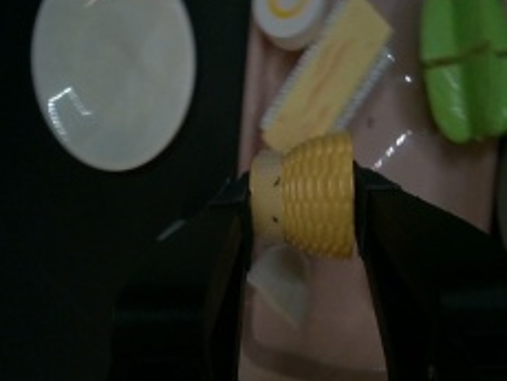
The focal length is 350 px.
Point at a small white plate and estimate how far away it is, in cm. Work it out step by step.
Location: (115, 53)
Opposite edges: (31, 60), (195, 60)
Size in the image = 195 - 31 = 164 px
Physical size ~ 10.8 cm
Distance = focal length * physical size / size in the image = 350 * 10.8 / 164 = 23.0 cm
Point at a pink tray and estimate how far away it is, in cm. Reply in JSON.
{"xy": [336, 364], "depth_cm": 22.9}
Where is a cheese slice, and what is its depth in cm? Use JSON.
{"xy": [327, 75], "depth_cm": 19.3}
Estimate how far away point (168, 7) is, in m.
0.219
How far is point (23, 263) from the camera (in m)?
0.243
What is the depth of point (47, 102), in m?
0.224
